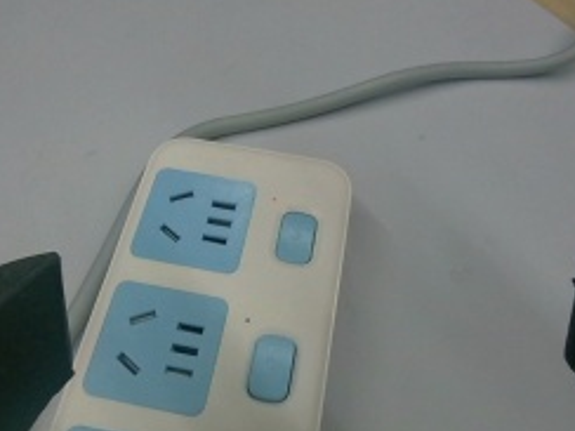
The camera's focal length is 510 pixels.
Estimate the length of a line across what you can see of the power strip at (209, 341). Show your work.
True size ≈ 6.8 cm
Endpoints: (87, 325), (325, 357)
Size in the image = √((325 - 87)² + (357 - 325)²) = 240 px
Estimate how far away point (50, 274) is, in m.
0.082
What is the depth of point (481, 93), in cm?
22.4
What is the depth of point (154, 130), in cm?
21.3
